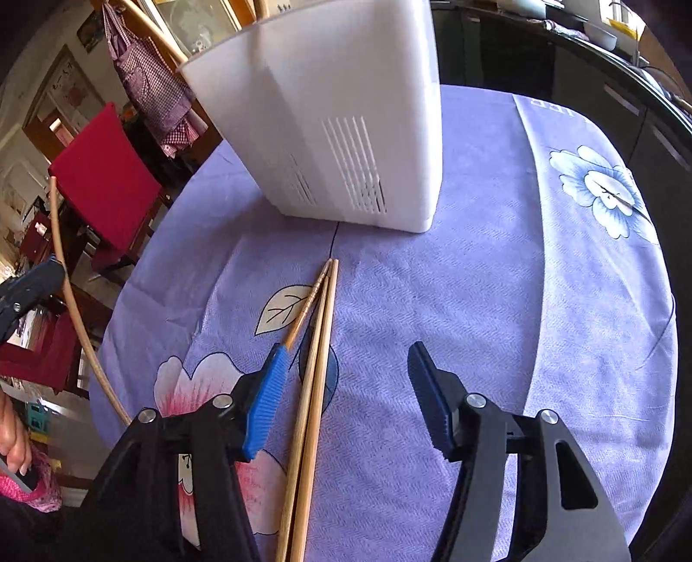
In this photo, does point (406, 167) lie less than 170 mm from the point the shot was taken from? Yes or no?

Yes.

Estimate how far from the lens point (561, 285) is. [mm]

It's about 134 mm away.

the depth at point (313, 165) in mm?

151 mm.

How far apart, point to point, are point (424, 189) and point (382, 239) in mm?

54 mm or so.

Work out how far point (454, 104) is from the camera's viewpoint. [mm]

Somewhere near 255 mm.

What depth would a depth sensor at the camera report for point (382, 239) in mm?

It's roughly 186 mm from the lens.

